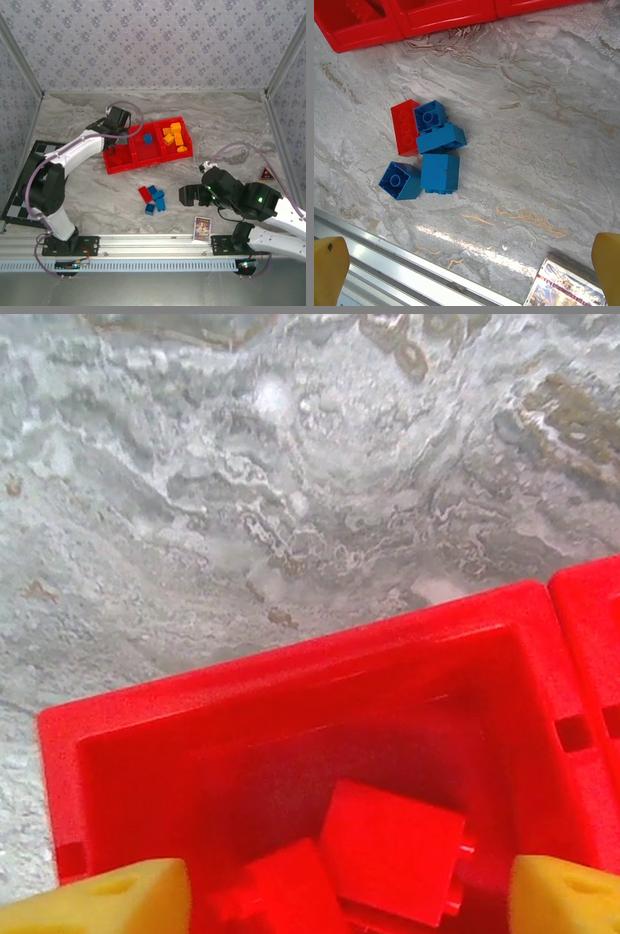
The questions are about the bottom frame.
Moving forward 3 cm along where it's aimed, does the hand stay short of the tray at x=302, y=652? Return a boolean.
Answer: true
